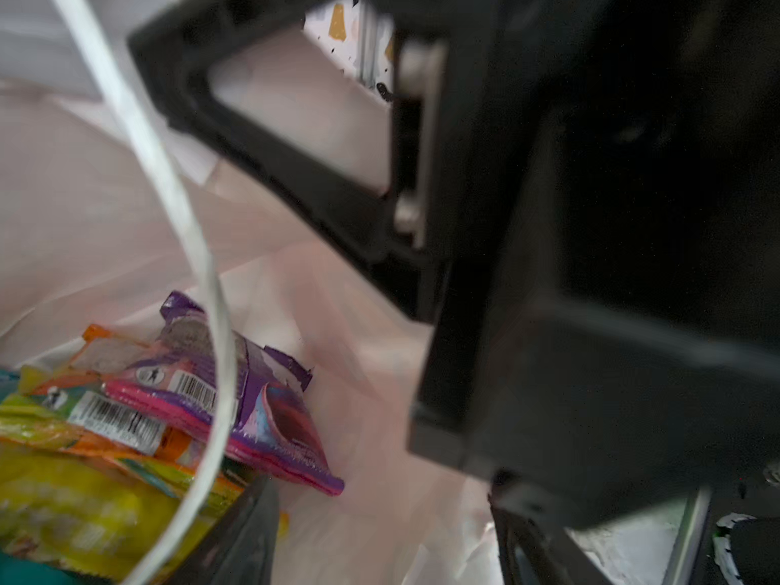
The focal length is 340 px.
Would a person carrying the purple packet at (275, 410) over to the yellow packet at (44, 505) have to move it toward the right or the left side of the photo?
Left

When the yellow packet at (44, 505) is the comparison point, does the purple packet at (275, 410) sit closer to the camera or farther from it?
Farther

